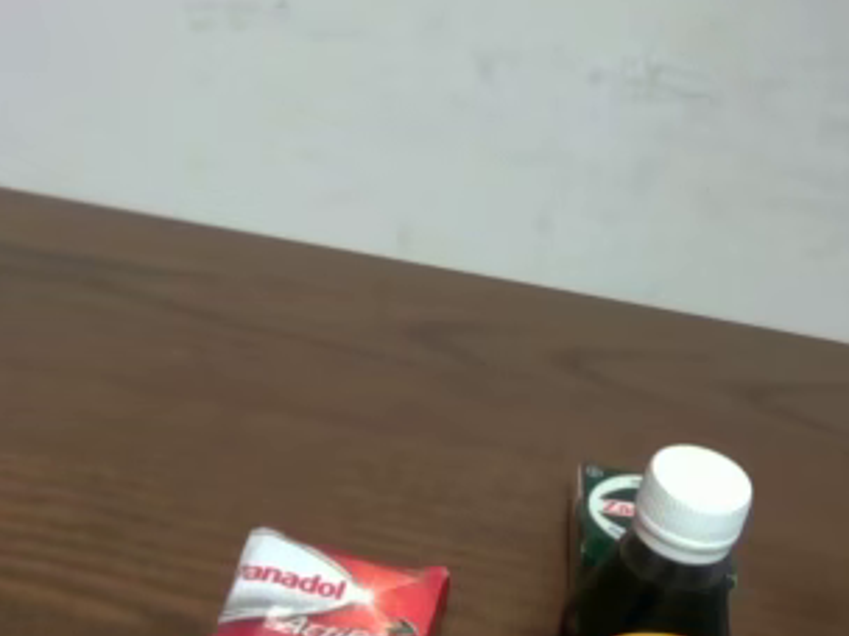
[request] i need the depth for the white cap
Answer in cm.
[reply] 24.5
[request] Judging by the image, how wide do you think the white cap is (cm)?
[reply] 2.9
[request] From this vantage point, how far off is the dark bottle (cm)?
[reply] 25.8
